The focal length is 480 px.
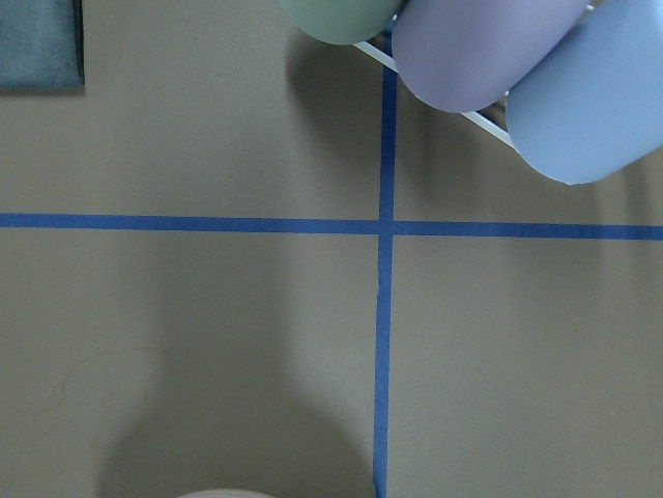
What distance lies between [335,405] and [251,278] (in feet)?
0.356

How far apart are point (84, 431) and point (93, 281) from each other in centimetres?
10.9

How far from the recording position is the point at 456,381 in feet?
1.119

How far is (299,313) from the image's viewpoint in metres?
0.342

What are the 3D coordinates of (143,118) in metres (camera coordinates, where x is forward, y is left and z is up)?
(0.341, 0.135, 0.091)

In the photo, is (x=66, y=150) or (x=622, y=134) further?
(x=66, y=150)

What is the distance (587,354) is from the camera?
33.9 centimetres

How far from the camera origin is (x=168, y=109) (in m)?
0.340

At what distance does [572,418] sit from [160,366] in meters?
0.297

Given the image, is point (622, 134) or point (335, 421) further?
point (335, 421)

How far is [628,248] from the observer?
337 millimetres

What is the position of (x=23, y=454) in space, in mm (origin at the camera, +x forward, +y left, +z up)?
(348, 226, -151)

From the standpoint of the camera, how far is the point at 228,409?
34.4cm

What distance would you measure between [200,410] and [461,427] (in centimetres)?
18.7

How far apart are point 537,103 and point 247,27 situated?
0.205 meters

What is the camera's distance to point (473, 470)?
0.342m

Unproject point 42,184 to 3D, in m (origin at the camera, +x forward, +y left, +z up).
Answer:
(0.343, 0.208, 0.045)

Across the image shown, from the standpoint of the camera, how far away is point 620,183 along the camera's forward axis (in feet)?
1.102

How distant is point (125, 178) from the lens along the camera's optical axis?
34.2 cm

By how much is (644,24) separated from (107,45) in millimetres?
327
